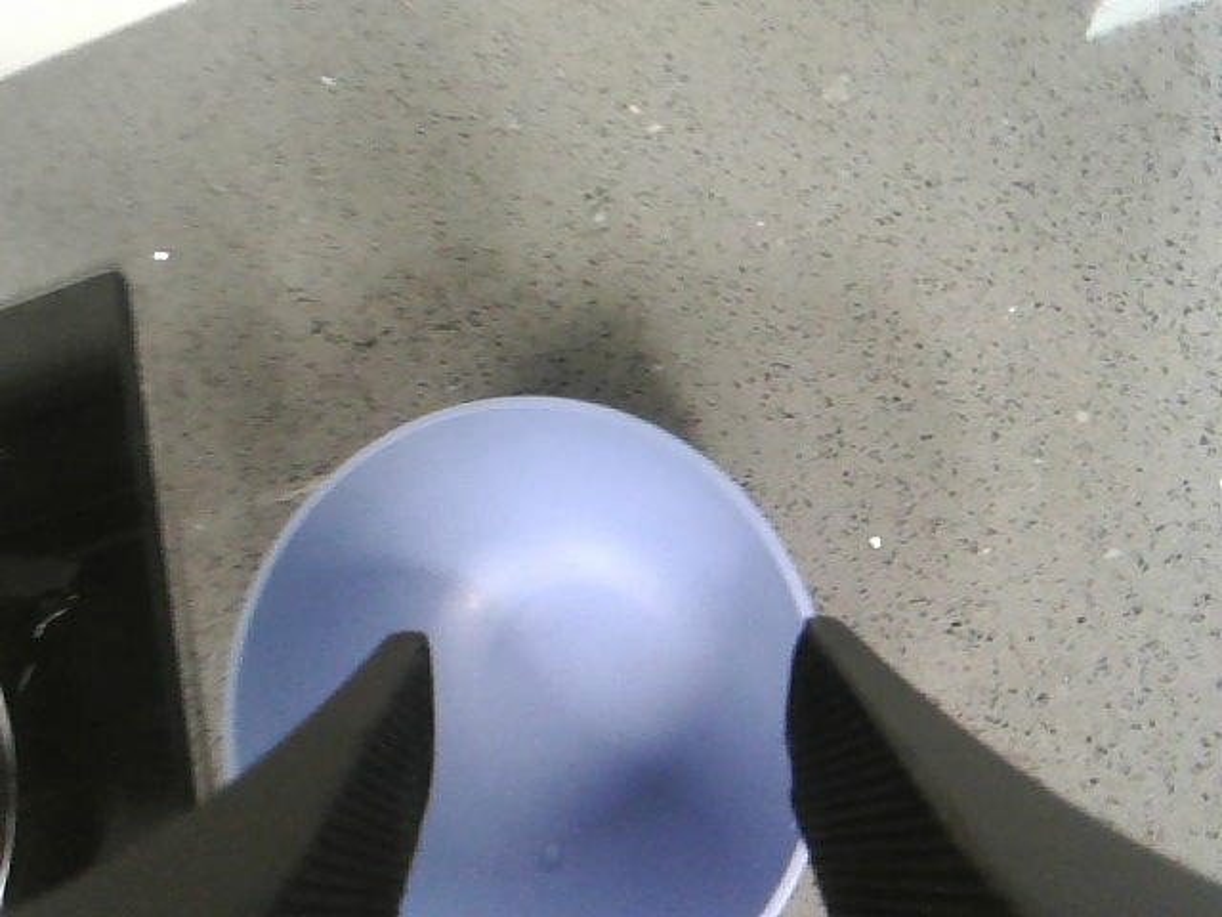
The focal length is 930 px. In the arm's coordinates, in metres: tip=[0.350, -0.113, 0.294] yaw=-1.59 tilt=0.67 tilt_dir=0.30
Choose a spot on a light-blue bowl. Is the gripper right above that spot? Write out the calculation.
Light-blue bowl: at (518, 652)
Where the gripper would land: (749, 692)
Gap right in the image ≈ -0.074 m
Gap up in the image ≈ 0.015 m
Image right, in the arm's axes = (cos(yaw), sin(yaw)) = (cos(-1.59), sin(-1.59)) = (-0.019, -1.000)
Image up, in the arm's axes = (-sin(yaw), cos(yaw)) = (1.000, -0.019)
Move = gap right × image right + gap up × image up = -0.074 × (-0.019, -1.000) + 0.015 × (1.000, -0.019) = (0.016, 0.074) m
Target = tip + move = (0.350, -0.113) + (0.016, 0.074) = (0.366, -0.039) m
Length of the move = √(0.016² + 0.074²) = 0.076 m
Lined up (within 0.02 m)? 0.076 ≥ 0.02, so no
